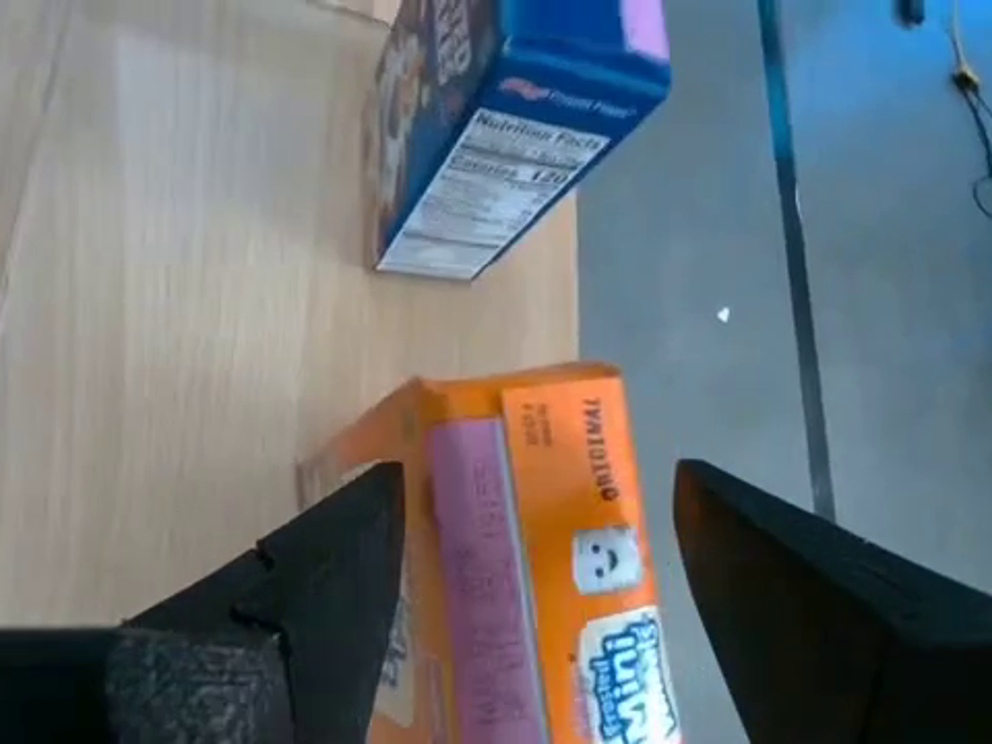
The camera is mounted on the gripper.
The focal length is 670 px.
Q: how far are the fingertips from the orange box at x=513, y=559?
I estimate 0.013m.

